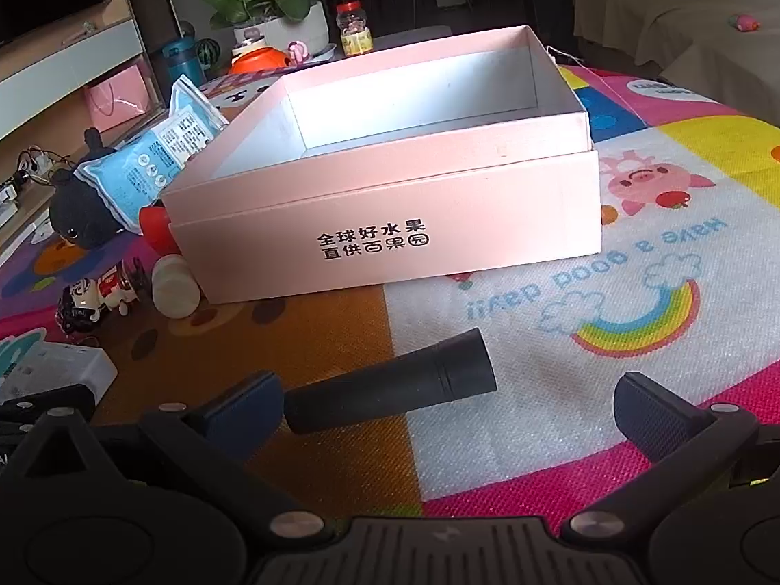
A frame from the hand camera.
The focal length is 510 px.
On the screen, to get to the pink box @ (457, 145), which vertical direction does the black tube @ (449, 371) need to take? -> Up
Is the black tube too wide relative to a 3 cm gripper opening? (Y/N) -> N
